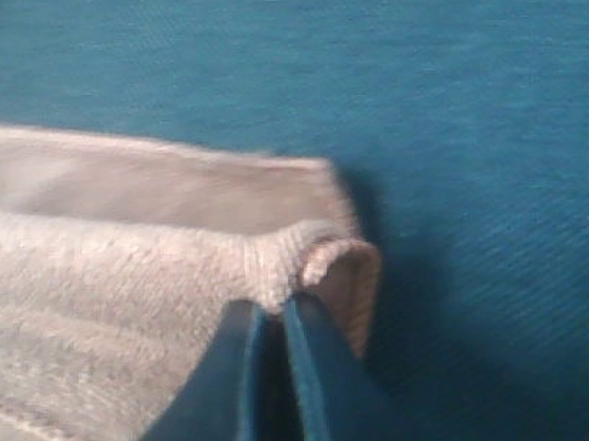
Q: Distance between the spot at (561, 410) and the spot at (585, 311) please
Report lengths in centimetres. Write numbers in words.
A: two centimetres
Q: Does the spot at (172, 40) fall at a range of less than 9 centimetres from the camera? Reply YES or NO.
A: NO
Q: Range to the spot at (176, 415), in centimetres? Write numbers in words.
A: eight centimetres
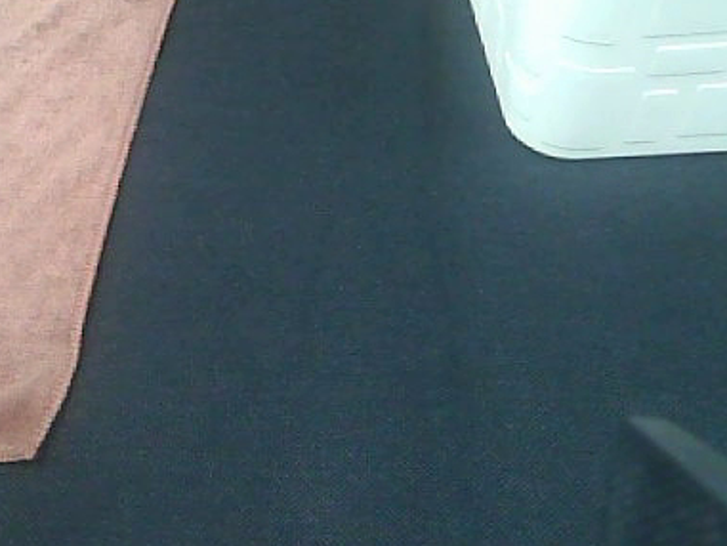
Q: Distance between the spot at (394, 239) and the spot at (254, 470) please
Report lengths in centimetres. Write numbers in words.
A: thirteen centimetres
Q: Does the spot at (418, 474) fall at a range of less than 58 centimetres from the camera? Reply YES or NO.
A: YES
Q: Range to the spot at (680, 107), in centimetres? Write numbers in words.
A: forty-four centimetres
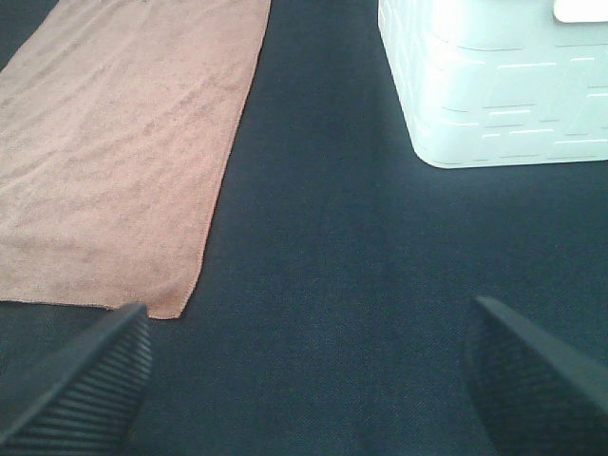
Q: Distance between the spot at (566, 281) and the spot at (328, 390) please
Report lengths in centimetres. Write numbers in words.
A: twenty-one centimetres
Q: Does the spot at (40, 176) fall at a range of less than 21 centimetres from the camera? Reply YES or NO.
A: NO
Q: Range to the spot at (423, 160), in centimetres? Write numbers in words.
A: forty-seven centimetres
